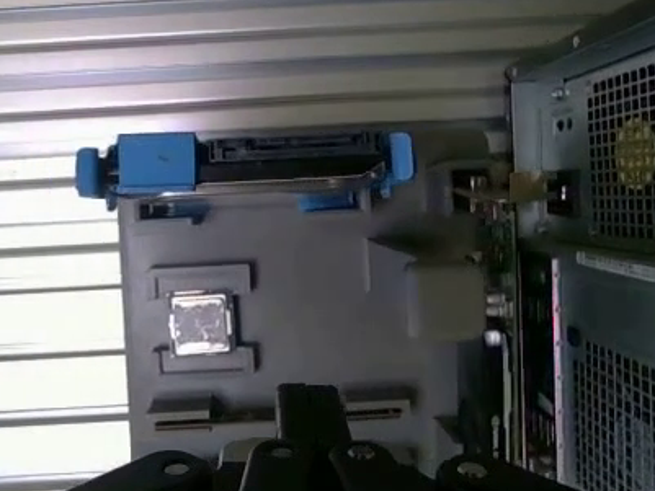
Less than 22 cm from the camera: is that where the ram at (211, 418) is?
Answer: No.
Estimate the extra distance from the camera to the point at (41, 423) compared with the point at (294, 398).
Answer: Roughly 21.7 cm.
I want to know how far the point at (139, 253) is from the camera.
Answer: Roughly 36.1 cm.
